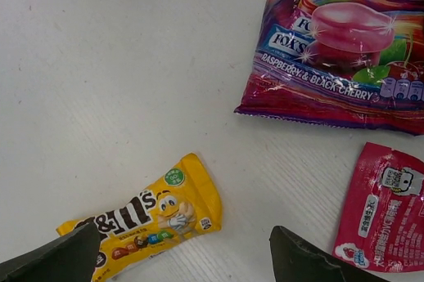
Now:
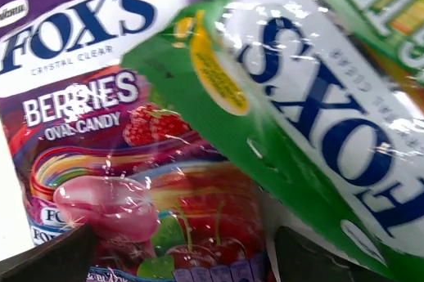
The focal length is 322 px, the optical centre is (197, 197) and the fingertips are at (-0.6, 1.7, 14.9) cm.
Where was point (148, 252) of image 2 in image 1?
[371, 62]
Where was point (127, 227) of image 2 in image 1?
[366, 40]
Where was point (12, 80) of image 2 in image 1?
out of view
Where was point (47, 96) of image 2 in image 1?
out of view
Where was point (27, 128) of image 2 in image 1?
out of view
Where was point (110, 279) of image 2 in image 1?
[322, 82]
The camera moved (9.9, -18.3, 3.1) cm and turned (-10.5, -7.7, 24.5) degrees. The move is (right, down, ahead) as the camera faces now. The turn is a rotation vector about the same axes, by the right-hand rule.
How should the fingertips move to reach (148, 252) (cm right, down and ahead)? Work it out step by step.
Same point in image 1: (371, 62)
Lens distortion: small
With the camera's turn undone = (371, 62) rotated by (10.5, 7.7, -24.5) degrees = (354, -114)
Disparity in y = -114 - 252 = -366 px
Pixels from centre = -114 - 197 = -311 px
Depth = (focal length · move down - pixels from centre · move ahead) / disparity = (322 · (-18.3) - (-311) · 3.1) / (-366) = (-5892.6 - (-964.1)) / (-366) = -4928.5 / (-366) = 13.5 cm
Right of the camera = (x - centre x) · depth / focal length = (148 - 197) · 13.5 / 322 = -2.1 cm
Down from the camera = (y - centre y) · depth / focal length = (252 - 197) · 13.5 / 322 = 2.3 cm
From the fingertips = (right, down, depth) - fingertips = (-2.1, 2.3, 13.5) - (-0.6, 1.7, 14.9) = (-1.5, 0.6, -1.4) cm
If I closed now, would that point be between the fingertips? yes
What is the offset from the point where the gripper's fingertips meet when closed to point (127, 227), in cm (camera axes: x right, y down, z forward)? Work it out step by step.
Same point in image 1: (366, 40)
Lens distortion: small
With the camera's turn undone = (366, 40) rotated by (10.5, 7.7, -24.5) degrees = (338, -139)
Disparity in y = -139 - 227 = -366 px
Pixels from centre = -139 - 197 = -336 px
Depth = (focal length · move down - pixels from centre · move ahead) / disparity = (322 · (-18.3) - (-336) · 3.1) / (-366) = (-5892.6 - (-1041.6)) / (-366) = -4851 / (-366) = 13.3 cm
Right of the camera = (x - centre x) · depth / focal length = (127 - 197) · 13.3 / 322 = -2.9 cm
Down from the camera = (y - centre y) · depth / focal length = (227 - 197) · 13.3 / 322 = 1.2 cm
From the fingertips = (right, down, depth) - fingertips = (-2.9, 1.2, 13.3) - (-0.6, 1.7, 14.9) = (-2.3, -0.5, -1.6) cm
If I closed now, would that point be between the fingertips? maybe
